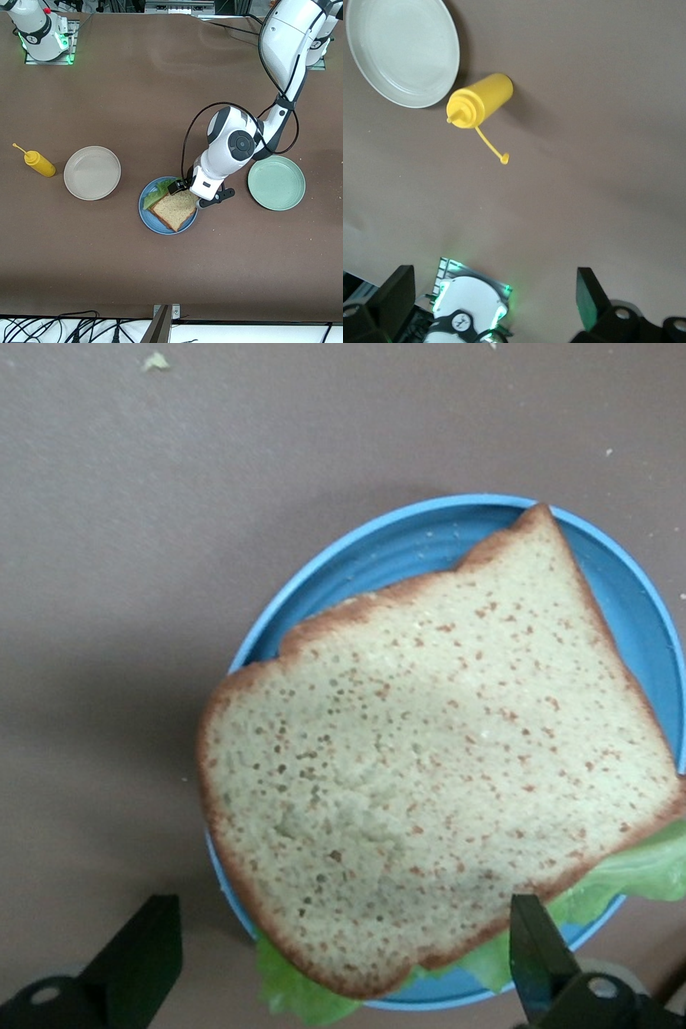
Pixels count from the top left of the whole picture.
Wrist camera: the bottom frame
Q1. How far does the hand have to reach forward to get level with the lettuce at (666, 863)? Answer in metres. No need to be exact. Digits only.
A1. 0.04

Q2. Along the tool's pointing axis, how far past the tip is the bread at (443, 761)? Answer in metres. No need to be exact. Digits only.
A2. 0.02

Q3. Is the tool tip left of the lettuce at (666, 863)? Answer yes or no.
A3. Yes

